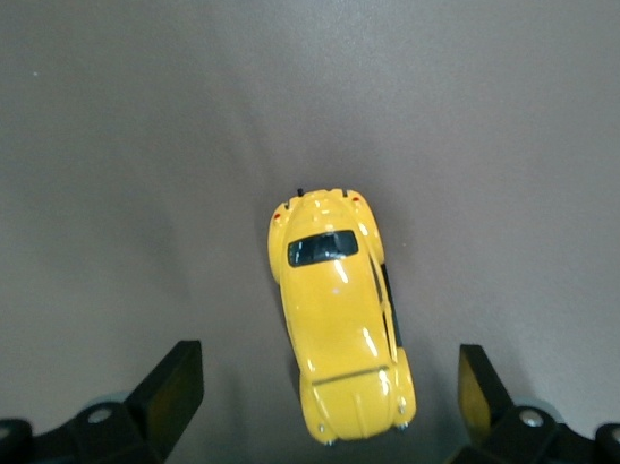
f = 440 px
Query: Give me the side offset to the yellow beetle car at (x=339, y=318), measured from the fingertips. [mm] Format: JSON Count right as positive.
Result: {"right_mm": 2}
Query: What's the z-distance of the yellow beetle car at (x=339, y=318) from the camera in mm? Format: JSON
Result: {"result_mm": 164}
